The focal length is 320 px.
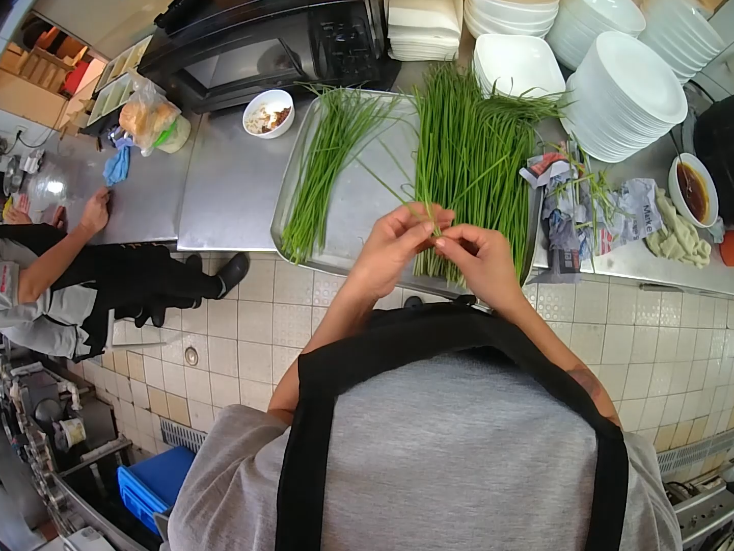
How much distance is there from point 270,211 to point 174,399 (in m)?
1.756

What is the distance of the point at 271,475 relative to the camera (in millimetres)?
166

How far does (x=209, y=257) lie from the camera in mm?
1571

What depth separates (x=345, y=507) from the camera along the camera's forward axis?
0.147 metres

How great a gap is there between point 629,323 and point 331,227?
5.224 ft

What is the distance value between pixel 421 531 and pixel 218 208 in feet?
2.079

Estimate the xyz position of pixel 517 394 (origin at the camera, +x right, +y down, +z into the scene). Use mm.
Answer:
(109, 86, 198)

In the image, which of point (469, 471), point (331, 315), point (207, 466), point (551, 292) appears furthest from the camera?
point (551, 292)

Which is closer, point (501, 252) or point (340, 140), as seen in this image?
point (501, 252)

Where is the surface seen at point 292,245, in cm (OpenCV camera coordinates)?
(-12.9, -5.2, 53.3)

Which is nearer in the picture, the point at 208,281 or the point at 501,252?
the point at 501,252

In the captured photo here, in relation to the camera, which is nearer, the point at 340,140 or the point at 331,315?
the point at 331,315

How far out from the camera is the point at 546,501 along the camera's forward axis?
133mm

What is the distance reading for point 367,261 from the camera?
35.1cm

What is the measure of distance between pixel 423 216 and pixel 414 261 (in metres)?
0.160

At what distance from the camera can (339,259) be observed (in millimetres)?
537

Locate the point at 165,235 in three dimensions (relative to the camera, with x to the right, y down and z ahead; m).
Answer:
(-0.475, -0.101, 0.626)

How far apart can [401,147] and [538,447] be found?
504mm

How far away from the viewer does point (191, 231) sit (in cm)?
60.3

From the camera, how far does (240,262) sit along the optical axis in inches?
59.32

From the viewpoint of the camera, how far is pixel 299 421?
195 millimetres

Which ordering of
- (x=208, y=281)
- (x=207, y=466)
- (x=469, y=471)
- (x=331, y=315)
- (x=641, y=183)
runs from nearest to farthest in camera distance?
1. (x=469, y=471)
2. (x=207, y=466)
3. (x=331, y=315)
4. (x=641, y=183)
5. (x=208, y=281)

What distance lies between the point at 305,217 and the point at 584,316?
4.572ft
